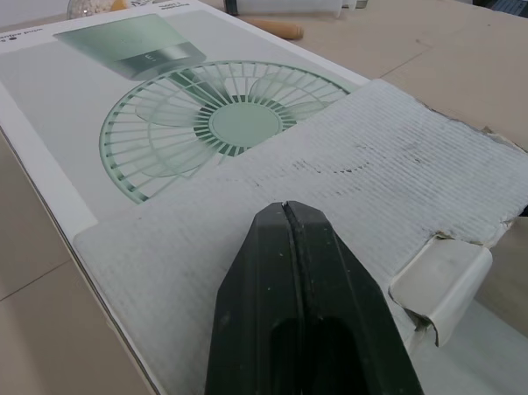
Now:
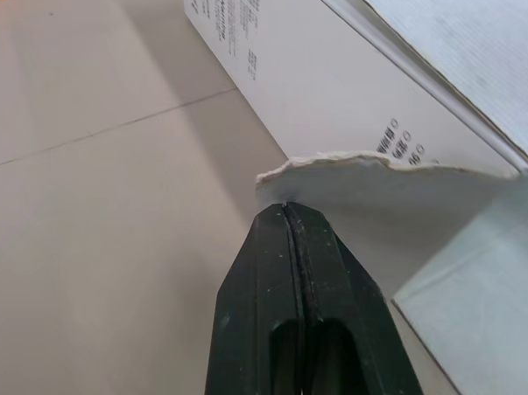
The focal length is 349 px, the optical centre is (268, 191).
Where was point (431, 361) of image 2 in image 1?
out of view
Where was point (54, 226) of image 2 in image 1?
out of view
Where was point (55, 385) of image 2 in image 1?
out of view
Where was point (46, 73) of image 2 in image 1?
out of view
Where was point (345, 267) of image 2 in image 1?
on the gripper
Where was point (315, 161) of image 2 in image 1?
moved
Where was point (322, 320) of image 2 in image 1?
on the gripper
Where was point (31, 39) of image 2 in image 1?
out of view
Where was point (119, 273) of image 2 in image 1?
out of view
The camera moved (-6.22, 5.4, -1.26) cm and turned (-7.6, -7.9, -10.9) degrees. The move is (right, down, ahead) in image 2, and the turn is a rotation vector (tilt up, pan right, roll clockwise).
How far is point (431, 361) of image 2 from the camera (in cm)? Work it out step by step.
Match in image 1: out of view, so can't triangulate
Depth ≈ 12.6 cm
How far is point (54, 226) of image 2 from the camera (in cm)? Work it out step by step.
Match in image 1: out of view, so can't triangulate
Depth ≈ 14.9 cm
